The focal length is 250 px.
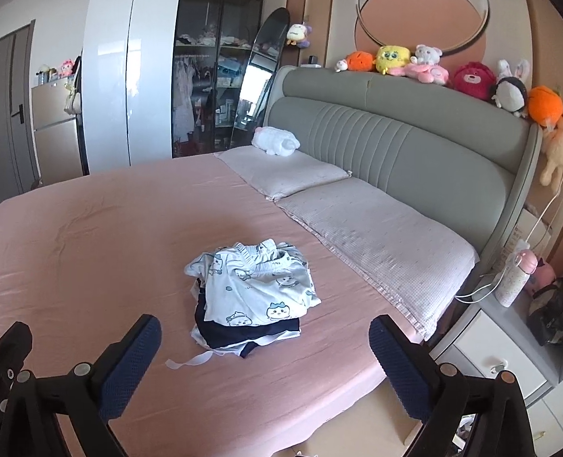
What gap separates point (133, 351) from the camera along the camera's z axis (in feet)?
0.261

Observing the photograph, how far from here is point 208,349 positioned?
1.418 feet

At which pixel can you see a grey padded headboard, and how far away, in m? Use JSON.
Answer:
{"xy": [400, 140], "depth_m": 0.937}

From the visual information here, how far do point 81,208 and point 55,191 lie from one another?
1.440 ft

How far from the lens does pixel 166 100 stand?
6.149 ft

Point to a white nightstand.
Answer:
(509, 354)

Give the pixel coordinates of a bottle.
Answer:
(515,272)

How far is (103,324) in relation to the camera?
42.9 centimetres

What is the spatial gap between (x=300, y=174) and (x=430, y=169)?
594 mm

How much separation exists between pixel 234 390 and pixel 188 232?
56.0 cm

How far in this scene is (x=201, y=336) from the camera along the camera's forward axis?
0.440m

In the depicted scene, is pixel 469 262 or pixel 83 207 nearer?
pixel 469 262

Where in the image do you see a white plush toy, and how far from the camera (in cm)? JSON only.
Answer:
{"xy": [275, 141], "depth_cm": 140.7}

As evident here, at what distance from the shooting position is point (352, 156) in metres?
1.149

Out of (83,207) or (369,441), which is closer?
(369,441)

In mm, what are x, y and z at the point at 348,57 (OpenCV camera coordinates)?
(384, -954, 1118)

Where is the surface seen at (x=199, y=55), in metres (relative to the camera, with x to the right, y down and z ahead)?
(-0.731, -1.630, 1.828)

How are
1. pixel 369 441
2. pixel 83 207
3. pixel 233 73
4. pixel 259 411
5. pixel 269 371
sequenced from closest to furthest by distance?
pixel 259 411 → pixel 269 371 → pixel 369 441 → pixel 83 207 → pixel 233 73

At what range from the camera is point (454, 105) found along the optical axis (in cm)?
71.4

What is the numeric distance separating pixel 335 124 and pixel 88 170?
214.2 centimetres

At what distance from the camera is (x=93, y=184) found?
42.01 inches
